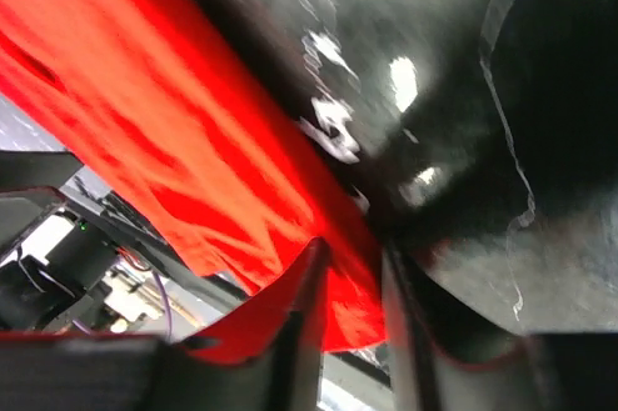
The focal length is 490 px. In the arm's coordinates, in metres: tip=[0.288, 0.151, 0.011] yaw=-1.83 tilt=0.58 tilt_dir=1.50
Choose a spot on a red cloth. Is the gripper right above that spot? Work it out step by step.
Red cloth: pixel (73, 20)
Where the gripper would land: (354, 245)
Gap right in the picture ≈ -0.090 m
Gap up in the picture ≈ 0.048 m
Picture right, in the arm's axes = (cos(yaw), sin(yaw)) = (cos(-1.83), sin(-1.83)) = (-0.256, -0.967)
Picture up, in the arm's axes = (-sin(yaw), cos(yaw)) = (0.967, -0.256)
Move = gap right × picture right + gap up × picture up = -0.090 × (-0.256, -0.967) + 0.048 × (0.967, -0.256) = (0.069, 0.075) m
New position = tip + move = (0.288, 0.151) + (0.069, 0.075) = (0.357, 0.226) m
Length of the move = √(0.069² + 0.075²) = 0.102 m
Lined up (within 0.02 m)? 0.102 ≥ 0.02, so no
